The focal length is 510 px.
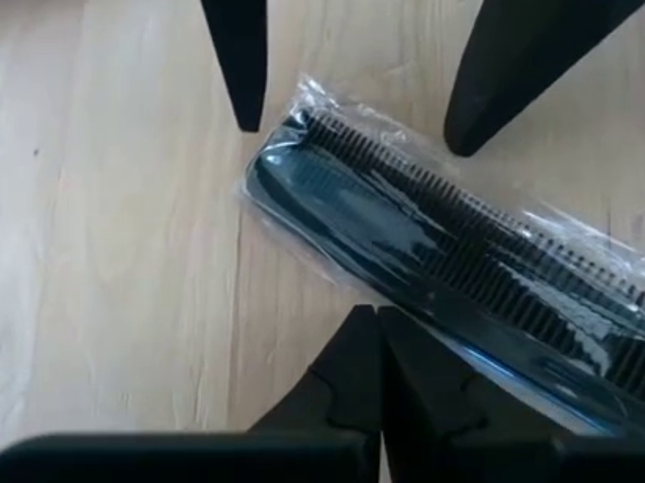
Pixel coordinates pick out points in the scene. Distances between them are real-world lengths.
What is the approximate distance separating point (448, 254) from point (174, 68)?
7.8 cm

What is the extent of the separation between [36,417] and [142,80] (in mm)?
80

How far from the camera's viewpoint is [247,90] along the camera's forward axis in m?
0.09

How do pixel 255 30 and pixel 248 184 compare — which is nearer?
pixel 255 30

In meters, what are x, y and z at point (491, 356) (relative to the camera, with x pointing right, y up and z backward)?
(0.033, -0.022, -0.097)

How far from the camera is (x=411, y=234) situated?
104mm

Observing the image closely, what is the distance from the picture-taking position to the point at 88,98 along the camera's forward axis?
12.4 cm

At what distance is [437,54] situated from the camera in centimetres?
11.6

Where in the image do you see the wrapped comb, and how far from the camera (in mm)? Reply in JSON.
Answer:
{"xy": [350, 279], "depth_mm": 105}

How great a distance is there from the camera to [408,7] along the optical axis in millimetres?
119

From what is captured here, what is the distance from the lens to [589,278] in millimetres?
97

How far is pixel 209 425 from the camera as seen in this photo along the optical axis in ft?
0.34

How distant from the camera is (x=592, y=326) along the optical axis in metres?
0.10

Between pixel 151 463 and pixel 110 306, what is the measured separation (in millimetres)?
86

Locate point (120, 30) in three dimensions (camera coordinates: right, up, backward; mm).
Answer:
(-50, 52, -127)

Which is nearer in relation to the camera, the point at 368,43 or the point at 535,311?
the point at 535,311

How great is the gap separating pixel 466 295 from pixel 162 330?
0.06 metres

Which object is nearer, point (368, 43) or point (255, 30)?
point (255, 30)
